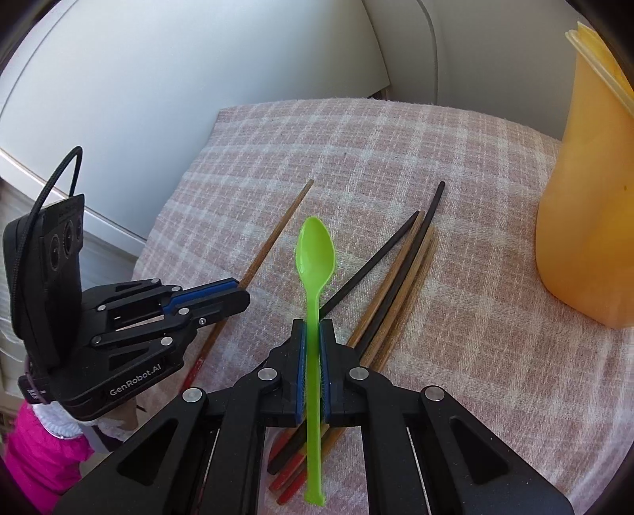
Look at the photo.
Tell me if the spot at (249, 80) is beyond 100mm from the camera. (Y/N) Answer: Y
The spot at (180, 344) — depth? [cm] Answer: 10.7cm
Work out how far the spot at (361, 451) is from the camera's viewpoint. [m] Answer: 0.114m
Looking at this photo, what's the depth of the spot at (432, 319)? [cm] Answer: 12.9cm
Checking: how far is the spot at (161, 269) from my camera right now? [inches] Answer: 9.8in
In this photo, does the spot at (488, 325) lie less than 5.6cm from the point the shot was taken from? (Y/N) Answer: N
